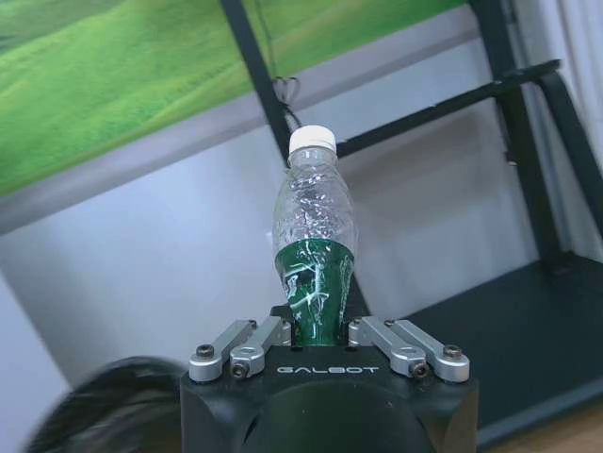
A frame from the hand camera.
> Find the depth of the surface at (x=338, y=97).
1: 91.9cm
2: 194.4cm
1
> Could you tell me how far apart the surface at (x=510, y=280) and the bin near (x=105, y=411) really are?
1: 207.8cm
2: 96.9cm
3: 445.6cm
2
> Could you estimate how much farther the surface at (x=420, y=307) is from the camera than the bin near (x=105, y=411)?
1: 44.2cm
2: 67.7cm
3: 28.9cm
2
